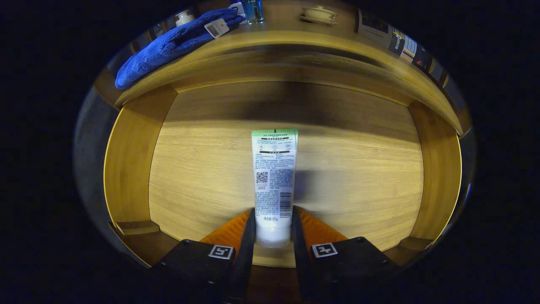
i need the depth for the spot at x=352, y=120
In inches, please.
approx. 6.0 inches
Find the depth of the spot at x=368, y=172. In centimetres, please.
approx. 14.1 centimetres
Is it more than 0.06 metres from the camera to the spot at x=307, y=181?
yes
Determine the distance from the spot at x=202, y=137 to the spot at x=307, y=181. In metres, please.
approx. 0.142 metres
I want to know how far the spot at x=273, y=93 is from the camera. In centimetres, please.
approx. 16.3 centimetres
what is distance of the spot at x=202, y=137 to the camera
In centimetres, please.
approx. 16.0 centimetres
